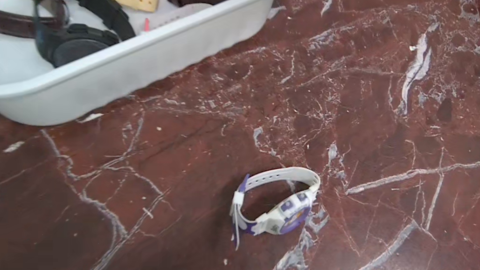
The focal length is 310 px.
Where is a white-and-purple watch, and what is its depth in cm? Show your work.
Location: (290, 214)
Endpoints: (269, 170), (282, 233)
Span in the image = √((282 - 269)² + (233 - 170)²) = 64 px
True span ≈ 4.5 cm
Distance = focal length × true span / span in the image = 310 × 4.5 / 64 = 21.8 cm
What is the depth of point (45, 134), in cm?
21.8
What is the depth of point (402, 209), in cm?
25.2
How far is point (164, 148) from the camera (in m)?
0.23
